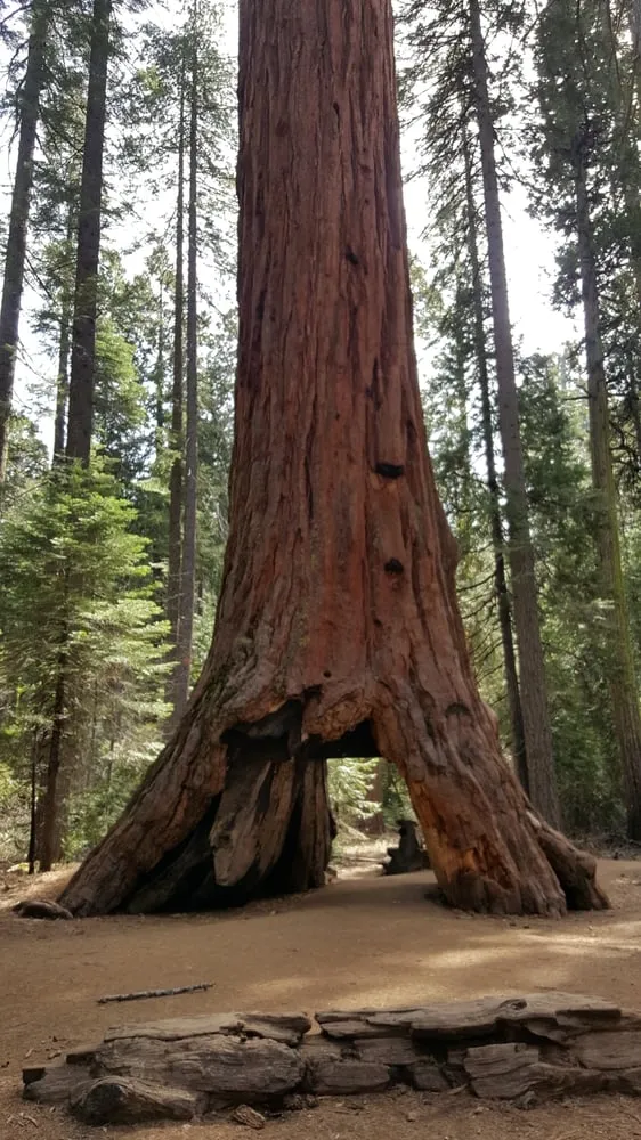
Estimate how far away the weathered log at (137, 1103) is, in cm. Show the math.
Edge pixels: (70, 1102), (204, 1102)
Actual size ≈ 38.8 cm
Size in the image = 204 - 70 = 134 px
Focal length ≈ 800 px
Distance = focal length × actual size / size in the image = 800 × 38.8 / 134 = 231.6 cm
